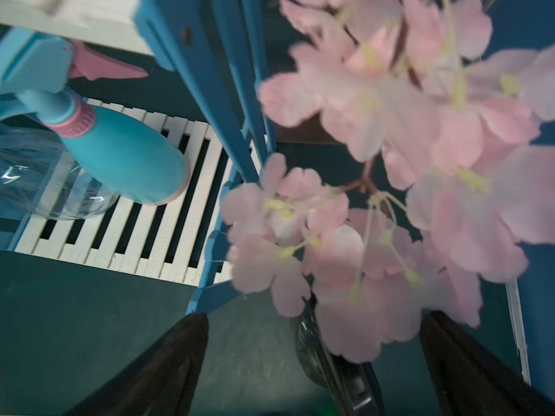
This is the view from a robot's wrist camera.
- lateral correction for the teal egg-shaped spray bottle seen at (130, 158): left
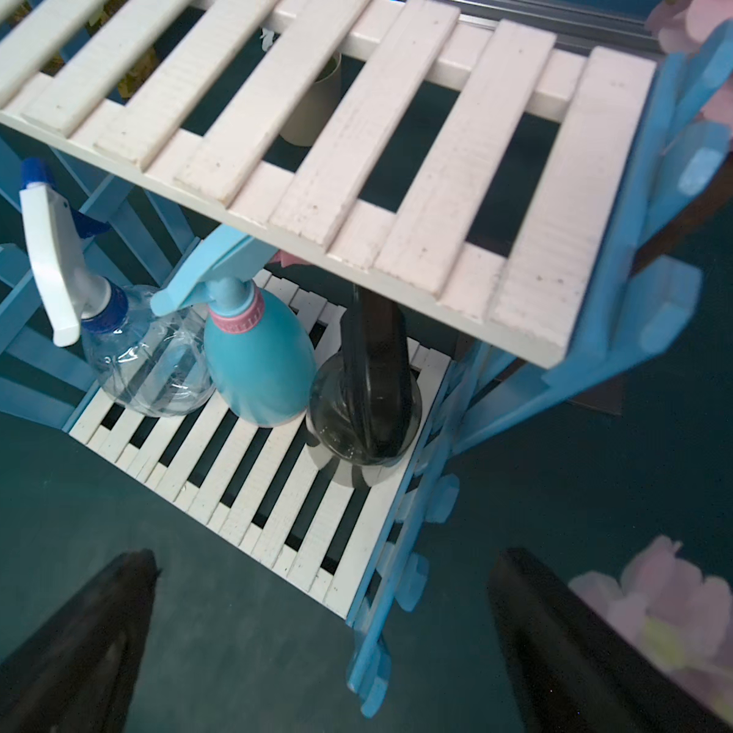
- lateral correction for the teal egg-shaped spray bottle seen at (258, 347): left
